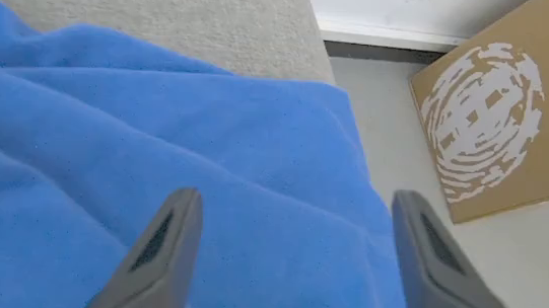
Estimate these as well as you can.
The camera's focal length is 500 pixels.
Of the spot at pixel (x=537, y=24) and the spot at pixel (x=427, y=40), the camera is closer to the spot at pixel (x=537, y=24).
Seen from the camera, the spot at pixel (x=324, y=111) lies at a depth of 21.9 cm.
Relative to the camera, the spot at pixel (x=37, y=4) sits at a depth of 19.0 cm.
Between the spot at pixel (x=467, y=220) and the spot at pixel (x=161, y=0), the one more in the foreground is the spot at pixel (x=161, y=0).
